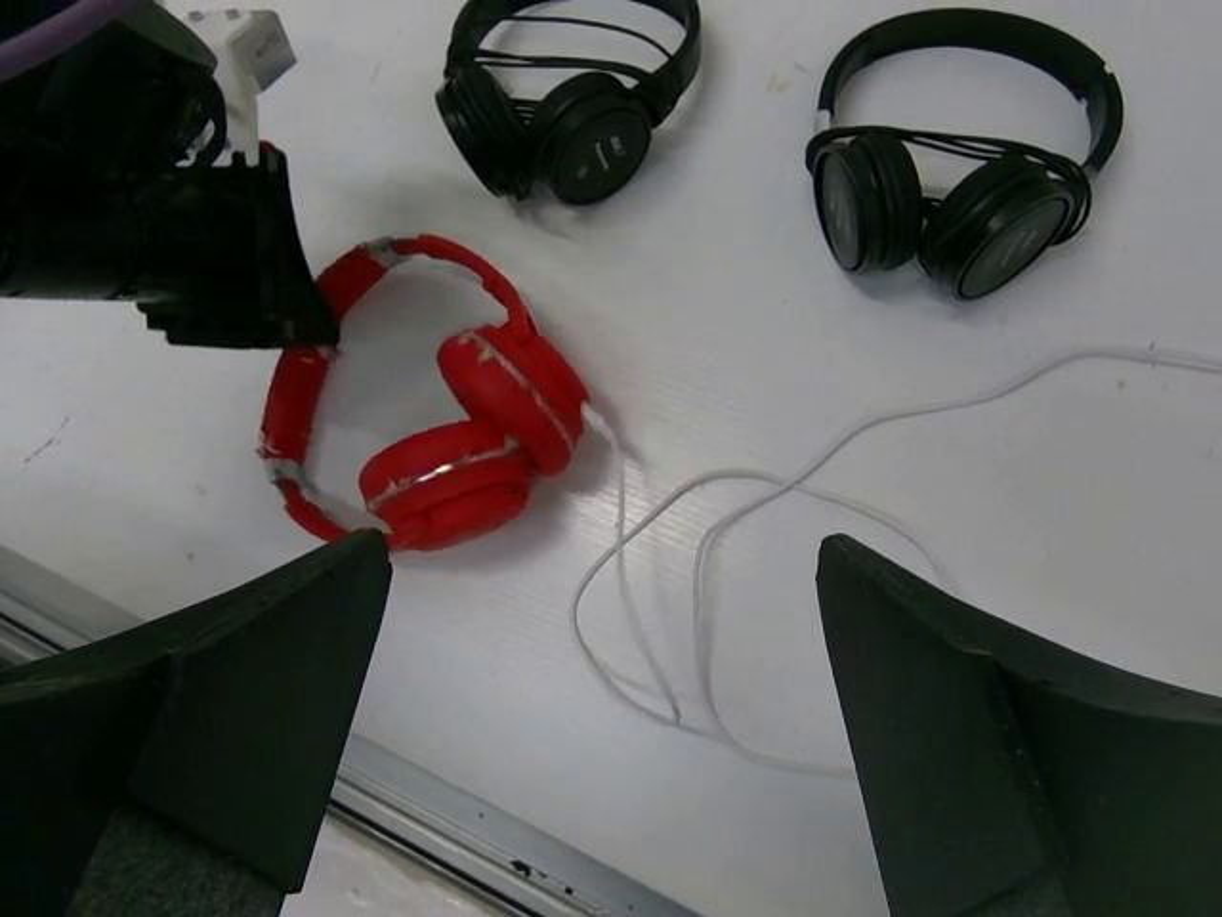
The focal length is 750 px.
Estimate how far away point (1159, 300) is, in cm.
37.7
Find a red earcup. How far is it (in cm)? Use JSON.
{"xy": [447, 486], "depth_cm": 34.8}
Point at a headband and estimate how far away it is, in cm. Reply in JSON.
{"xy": [1024, 39], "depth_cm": 40.5}
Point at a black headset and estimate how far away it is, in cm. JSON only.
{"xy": [1024, 201], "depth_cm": 33.6}
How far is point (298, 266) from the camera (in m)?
0.375
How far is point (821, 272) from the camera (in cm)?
41.2
